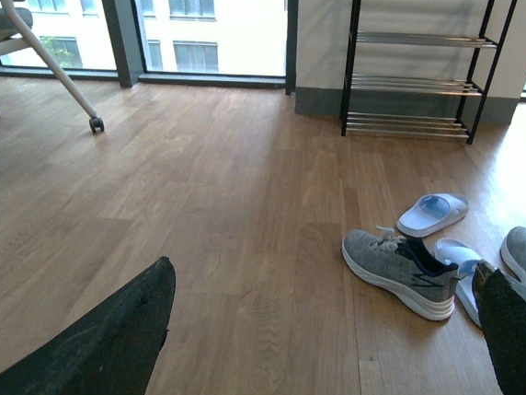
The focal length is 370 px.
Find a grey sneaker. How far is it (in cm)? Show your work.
Pixel: (394, 263)
Edge pixels: (348, 232), (454, 298)
Size in the image = sqrt((454 - 348)^2 + (298 - 232)^2) = 125 px
Real size: about 24.9 cm
Distance = focal length * real size / size in the image = 370 * 24.9 / 125 = 73.7 cm
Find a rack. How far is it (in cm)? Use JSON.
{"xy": [360, 122], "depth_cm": 148.3}
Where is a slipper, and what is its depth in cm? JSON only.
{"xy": [436, 211], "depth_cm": 91.6}
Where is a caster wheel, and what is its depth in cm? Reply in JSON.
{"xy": [97, 122], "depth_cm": 141.8}
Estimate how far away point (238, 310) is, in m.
0.693
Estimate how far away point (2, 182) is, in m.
1.066
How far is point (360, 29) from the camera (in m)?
1.321
